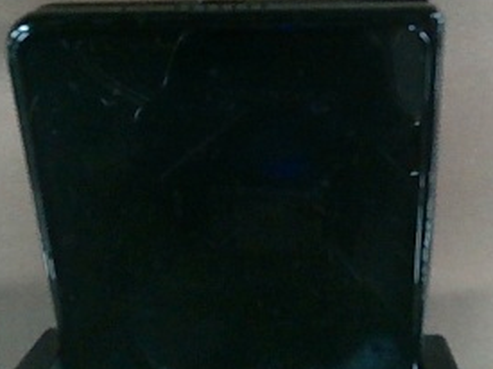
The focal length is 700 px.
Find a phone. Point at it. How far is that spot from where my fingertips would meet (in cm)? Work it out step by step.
Where the fingertips would meet: pixel (251, 360), depth ~ 16.4 cm
Phone: pixel (230, 151), depth ~ 12.0 cm
Forward = object depth - fingertip depth = 12.0 - 16.4 = -4.4 cm
Right of the fingertips ~ -0.1 cm
Down from the fingertips ~ -5.2 cm
Straight-line distance = sqrt(forward**2 + right**2 + down**2) = sqrt((-4.4)**2 + (-0.1)**2 + (-5.2)**2) = 6.8 cm
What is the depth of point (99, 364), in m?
0.137
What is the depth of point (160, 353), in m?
0.136
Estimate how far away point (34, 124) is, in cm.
11.9
